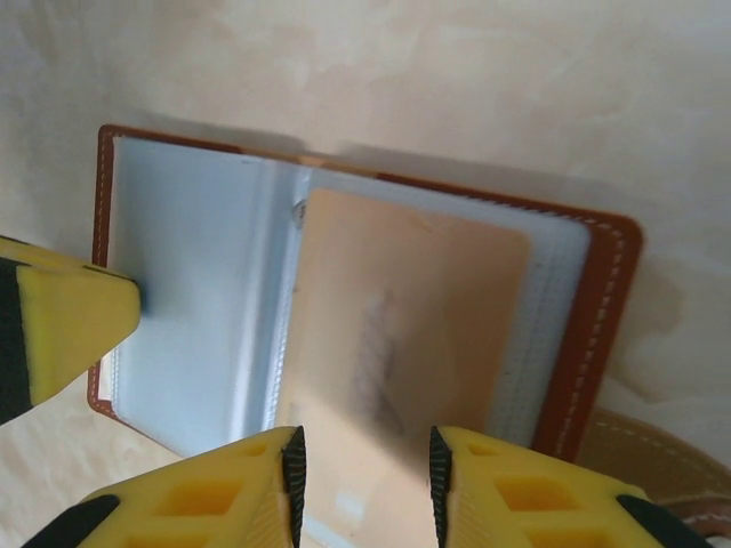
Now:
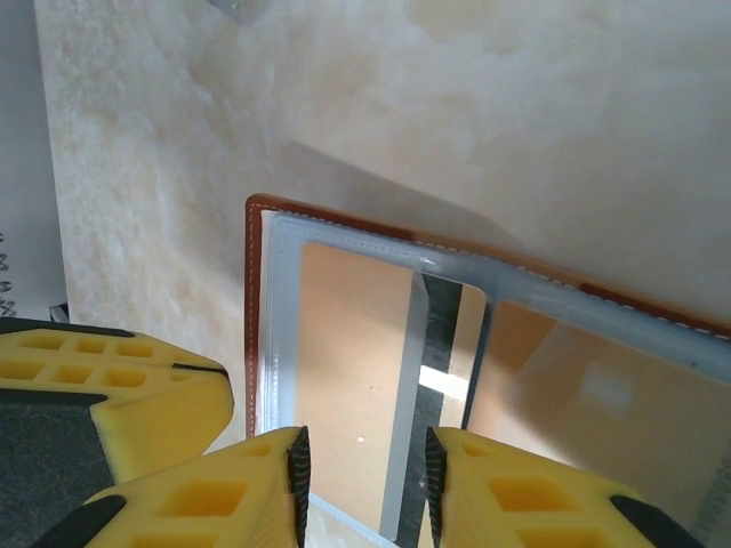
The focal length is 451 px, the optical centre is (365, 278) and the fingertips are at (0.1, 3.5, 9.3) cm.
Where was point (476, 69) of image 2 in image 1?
[315, 6]
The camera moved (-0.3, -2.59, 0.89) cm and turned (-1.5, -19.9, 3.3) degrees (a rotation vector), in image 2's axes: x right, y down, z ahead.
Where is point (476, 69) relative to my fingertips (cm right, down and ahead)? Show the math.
Match in image 1: (315, 6)
Lens distortion: small
Without the rotation = (315, 6) rotated by (1.5, 19.9, -3.3) degrees = (458, -16)
Shift in y = -16 - 69 = -85 px
Pixels from centre = -16 - 278 = -294 px
Depth = (focal length * move down - pixels from centre * move ahead) / shift = (451 * (-2.59) - (-294) * 0.89) / (-85) = (-1168.09 - (-261.66)) / (-85) = -906.43 / (-85) = 10.7 cm
Right of the camera = (x - centre x) * depth / focal length = (476 - 365) * 10.7 / 451 = 2.6 cm
Down from the camera = (y - centre y) * depth / focal length = (69 - 278) * 10.7 / 451 = -5.0 cm
Offset = (right, down, depth) - fingertips = (2.6, -5.0, 10.7) - (0.1, 3.5, 9.3) = (2.5, -8.5, 1.4) cm
Between the fingers? no
